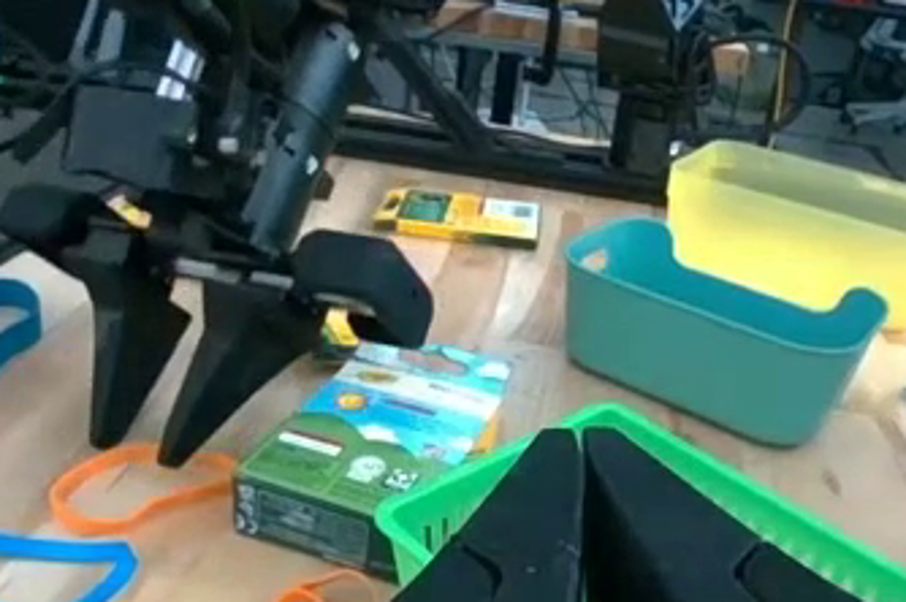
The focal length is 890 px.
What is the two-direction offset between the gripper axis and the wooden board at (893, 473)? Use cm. 17.1 cm right / 15.5 cm down.
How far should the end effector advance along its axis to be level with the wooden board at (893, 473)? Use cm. ~27.3 cm.
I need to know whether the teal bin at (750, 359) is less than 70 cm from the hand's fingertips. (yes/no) Yes.
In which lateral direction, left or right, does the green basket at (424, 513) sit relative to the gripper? Left.
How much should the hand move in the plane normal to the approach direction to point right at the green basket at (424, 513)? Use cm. 3.8 cm left / 9.2 cm down.
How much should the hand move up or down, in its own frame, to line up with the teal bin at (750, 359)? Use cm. 10.0 cm down.
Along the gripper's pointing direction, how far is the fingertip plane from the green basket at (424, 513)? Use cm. ~13.7 cm.
